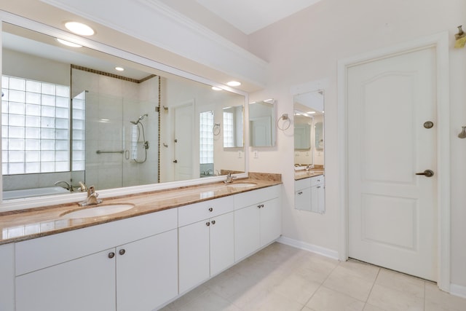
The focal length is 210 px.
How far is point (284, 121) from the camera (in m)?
2.807
